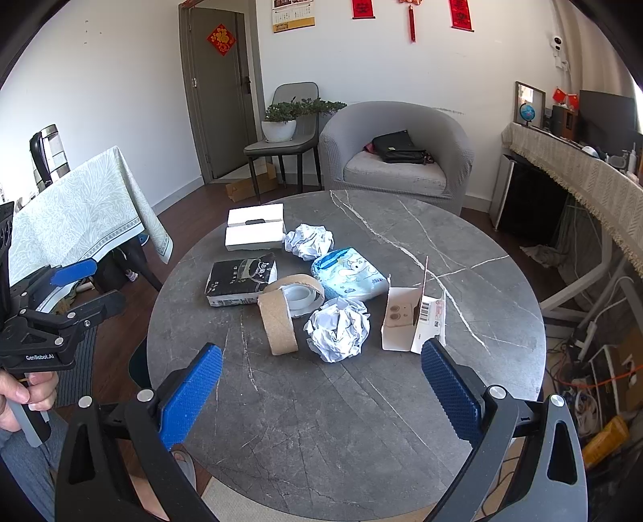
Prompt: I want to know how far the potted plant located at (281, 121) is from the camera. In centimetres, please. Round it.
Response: The potted plant located at (281, 121) sits about 123cm away.

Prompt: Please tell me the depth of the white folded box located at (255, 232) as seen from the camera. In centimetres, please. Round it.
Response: It's roughly 30cm from the lens.

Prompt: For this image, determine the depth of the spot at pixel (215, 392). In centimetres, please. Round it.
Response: About 18cm.

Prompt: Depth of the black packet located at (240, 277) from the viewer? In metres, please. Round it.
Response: I'd estimate 0.25m.

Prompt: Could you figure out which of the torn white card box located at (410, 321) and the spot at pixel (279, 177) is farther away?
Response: The spot at pixel (279, 177) is further.

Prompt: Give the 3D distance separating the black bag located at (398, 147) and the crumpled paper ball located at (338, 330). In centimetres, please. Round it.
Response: About 127cm, straight-line.

